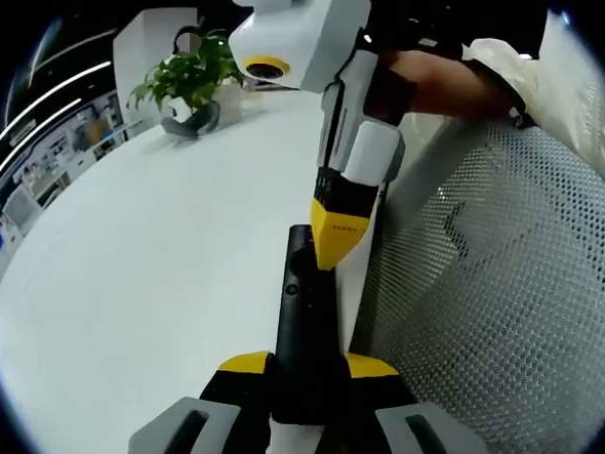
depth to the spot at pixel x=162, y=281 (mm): 166
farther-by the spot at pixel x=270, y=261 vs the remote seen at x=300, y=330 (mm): 71
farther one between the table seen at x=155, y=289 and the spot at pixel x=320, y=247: table seen at x=155, y=289
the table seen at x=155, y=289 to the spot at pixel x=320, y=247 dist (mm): 157
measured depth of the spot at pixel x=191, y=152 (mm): 407
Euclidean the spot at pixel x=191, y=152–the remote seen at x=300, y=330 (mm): 442
